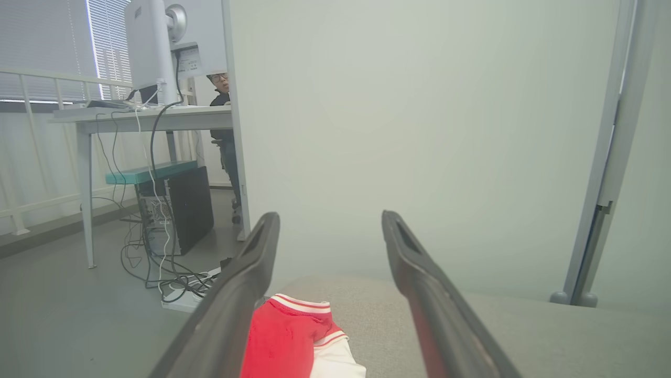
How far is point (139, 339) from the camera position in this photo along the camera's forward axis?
0.88 metres

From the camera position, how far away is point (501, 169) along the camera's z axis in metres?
0.66

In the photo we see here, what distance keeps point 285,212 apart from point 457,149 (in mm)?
538

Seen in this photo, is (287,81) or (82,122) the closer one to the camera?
(287,81)

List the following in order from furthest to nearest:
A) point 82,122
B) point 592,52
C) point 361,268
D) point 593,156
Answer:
point 82,122
point 361,268
point 593,156
point 592,52

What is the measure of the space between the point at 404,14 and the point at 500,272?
730 millimetres

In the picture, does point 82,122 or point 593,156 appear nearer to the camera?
point 593,156

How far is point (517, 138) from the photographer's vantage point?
631mm

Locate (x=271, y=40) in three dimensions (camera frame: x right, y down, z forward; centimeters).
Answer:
(-18.1, -40.3, 71.4)

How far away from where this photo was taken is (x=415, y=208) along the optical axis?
2.412ft

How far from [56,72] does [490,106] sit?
8.637 ft

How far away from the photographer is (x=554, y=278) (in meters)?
0.68

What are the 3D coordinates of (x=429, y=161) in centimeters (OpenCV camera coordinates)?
(25.2, -6.1, 69.7)

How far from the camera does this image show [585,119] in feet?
1.91

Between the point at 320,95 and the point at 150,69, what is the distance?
797 millimetres

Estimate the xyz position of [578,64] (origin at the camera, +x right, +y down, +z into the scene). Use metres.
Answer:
(0.551, -0.272, 0.556)

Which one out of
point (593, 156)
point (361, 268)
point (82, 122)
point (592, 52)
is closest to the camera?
point (592, 52)

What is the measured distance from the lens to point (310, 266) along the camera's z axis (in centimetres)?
86.7

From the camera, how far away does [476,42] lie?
598 millimetres

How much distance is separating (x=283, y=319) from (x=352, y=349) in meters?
0.10

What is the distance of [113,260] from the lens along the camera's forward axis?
141.6cm

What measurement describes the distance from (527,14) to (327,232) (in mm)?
752
